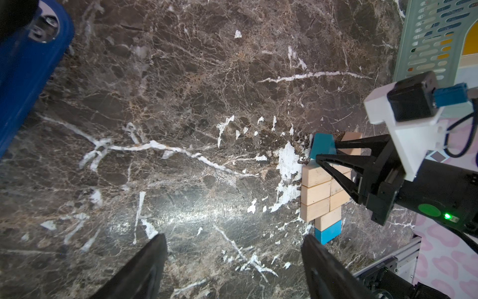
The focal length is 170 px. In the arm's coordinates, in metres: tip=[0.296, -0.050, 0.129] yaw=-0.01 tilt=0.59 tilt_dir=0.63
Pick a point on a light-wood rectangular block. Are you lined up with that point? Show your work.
Light-wood rectangular block: at (312, 194)
Where the gripper would land: (186, 183)
Offset right in the image ≈ 0.205 m
Offset up in the image ≈ -0.046 m
Image right, in the arm's axes = (cos(yaw), sin(yaw)) = (cos(-0.01), sin(-0.01)) = (1.000, -0.010)
Image up, in the arm's axes = (-sin(yaw), cos(yaw)) = (0.010, 1.000)
Move = offset right · image right + offset up · image up = 0.205 · (1.000, -0.010) + (-0.046) · (0.010, 1.000) = (0.205, -0.048) m
Goal = tip + move = (0.296, -0.050) + (0.205, -0.048) = (0.501, -0.098) m
Length of the move = √(0.205² + (-0.048)²) = 0.211 m
Lined up (within 0.02 m)? 0.211 ≥ 0.02, so no
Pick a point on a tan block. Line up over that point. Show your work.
Tan block: at (312, 211)
Where the gripper would land: (186, 183)
Offset right in the image ≈ 0.209 m
Offset up in the image ≈ -0.075 m
Image right, in the arm's axes = (cos(yaw), sin(yaw)) = (cos(-0.01), sin(-0.01)) = (1.000, -0.010)
Image up, in the arm's axes = (-sin(yaw), cos(yaw)) = (0.010, 1.000)
Move = offset right · image right + offset up · image up = 0.209 · (1.000, -0.010) + (-0.075) · (0.010, 1.000) = (0.208, -0.077) m
Goal = tip + move = (0.296, -0.050) + (0.208, -0.077) = (0.504, -0.127) m
Length of the move = √(0.208² + (-0.077)²) = 0.222 m
Lined up before moving (within 0.02 m)? 0.222 ≥ 0.02, so no
